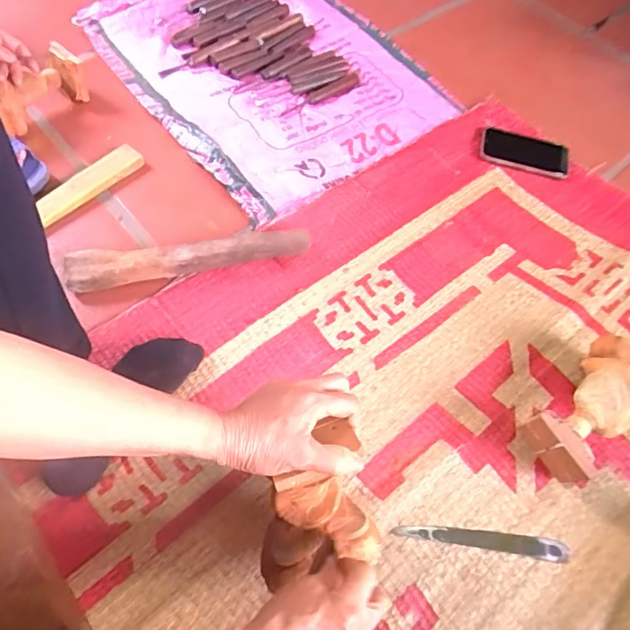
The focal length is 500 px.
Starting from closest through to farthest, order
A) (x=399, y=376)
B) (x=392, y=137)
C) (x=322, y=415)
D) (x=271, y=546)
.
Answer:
(x=322, y=415)
(x=271, y=546)
(x=399, y=376)
(x=392, y=137)

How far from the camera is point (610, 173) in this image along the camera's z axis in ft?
2.700

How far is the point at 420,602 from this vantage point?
20.59 inches

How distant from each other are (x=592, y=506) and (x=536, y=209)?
434 mm

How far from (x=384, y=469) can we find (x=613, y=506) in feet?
0.858

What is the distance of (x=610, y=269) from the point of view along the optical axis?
73.1 centimetres

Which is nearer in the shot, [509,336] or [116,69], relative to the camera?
[509,336]

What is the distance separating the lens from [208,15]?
3.176ft

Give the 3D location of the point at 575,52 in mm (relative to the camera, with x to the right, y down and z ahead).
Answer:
(509, -513, 984)

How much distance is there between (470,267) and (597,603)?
0.424 m

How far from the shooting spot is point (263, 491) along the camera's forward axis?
57.3 centimetres

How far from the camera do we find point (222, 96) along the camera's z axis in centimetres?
88.1

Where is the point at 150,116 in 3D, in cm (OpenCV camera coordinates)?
(-27.5, -33.2, 84.1)

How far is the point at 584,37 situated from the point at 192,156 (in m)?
0.834

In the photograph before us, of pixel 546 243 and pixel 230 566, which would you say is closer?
pixel 230 566

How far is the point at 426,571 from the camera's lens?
0.538 m

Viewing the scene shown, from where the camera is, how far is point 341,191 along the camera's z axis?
773 millimetres

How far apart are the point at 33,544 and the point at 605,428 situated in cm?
60.8

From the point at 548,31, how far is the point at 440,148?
0.437 metres

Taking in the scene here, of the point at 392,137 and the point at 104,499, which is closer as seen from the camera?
the point at 104,499

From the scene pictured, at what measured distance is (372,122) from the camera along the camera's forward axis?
0.853 m

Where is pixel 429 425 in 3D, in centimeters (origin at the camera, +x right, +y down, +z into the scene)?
(14.0, 13.5, 61.6)

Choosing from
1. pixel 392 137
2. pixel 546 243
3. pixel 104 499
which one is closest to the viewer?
pixel 104 499
